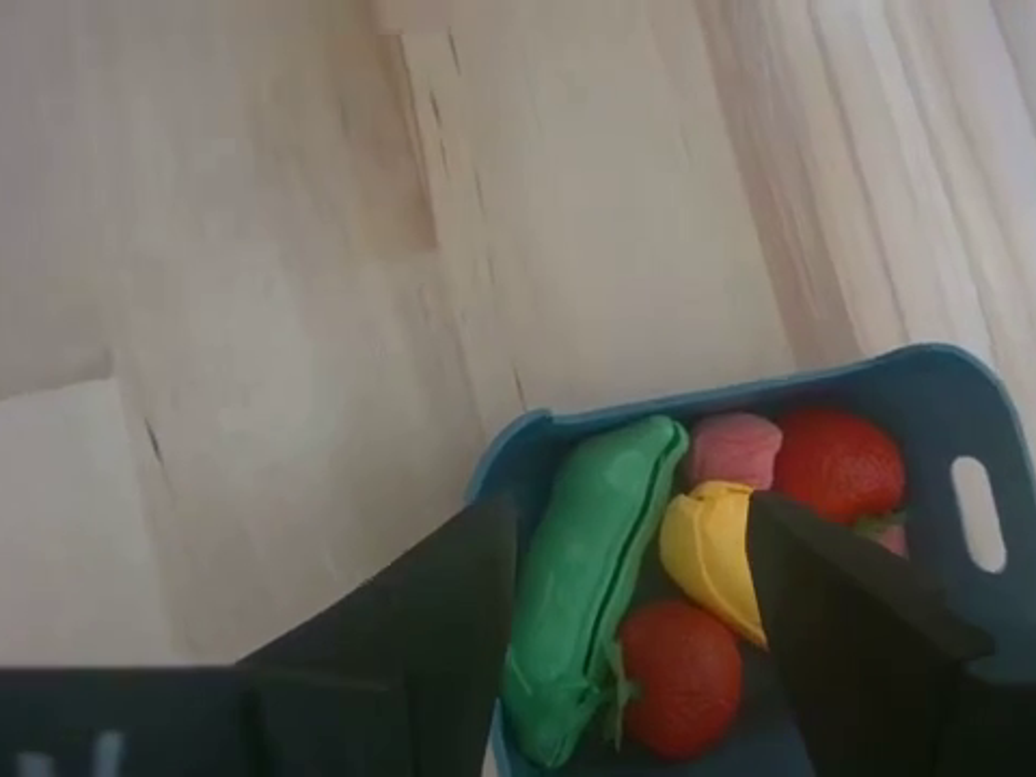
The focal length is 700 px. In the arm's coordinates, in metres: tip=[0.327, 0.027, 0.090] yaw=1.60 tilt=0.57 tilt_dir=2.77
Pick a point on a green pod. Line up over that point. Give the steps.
Green pod: pixel (611, 486)
Spot straight below the gripper: (546, 510)
Offset right in the picture: about 0.016 m
Offset up in the picture: about 0.006 m
Picture right, in the arm's axes = (cos(yaw), sin(yaw)) = (cos(1.60), sin(1.60)) = (-0.029, 1.000)
Picture up, in the arm's axes = (-sin(yaw), cos(yaw)) = (-1.000, -0.029)
Move = offset right * picture right + offset up * picture up = 0.016 * (-0.029, 1.000) + 0.006 * (-1.000, -0.029) = (-0.006, 0.016) m
New position = tip + move = (0.327, 0.027) + (-0.006, 0.016) = (0.321, 0.043) m
Distance to move = sqrt((-0.006)^2 + 0.016^2) = 0.017 m
Lined up already (within 0.02 m)? 0.017 < 0.02, so yes
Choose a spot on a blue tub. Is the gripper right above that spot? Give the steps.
Blue tub: pixel (922, 389)
Spot straight below the gripper: (546, 510)
Offset right in the picture: about 0.107 m
Offset up in the picture: about 0.034 m
Picture right, in the arm's axes = (cos(yaw), sin(yaw)) = (cos(1.60), sin(1.60)) = (-0.029, 1.000)
Picture up, in the arm's axes = (-sin(yaw), cos(yaw)) = (-1.000, -0.029)
Move = offset right * picture right + offset up * picture up = 0.107 * (-0.029, 1.000) + 0.034 * (-1.000, -0.029) = (-0.037, 0.106) m
New position = tip + move = (0.327, 0.027) + (-0.037, 0.106) = (0.290, 0.133) m
Distance to move = sqrt((-0.037)^2 + 0.106^2) = 0.112 m
Lined up (within 0.02 m)? 0.112 >= 0.02, so no
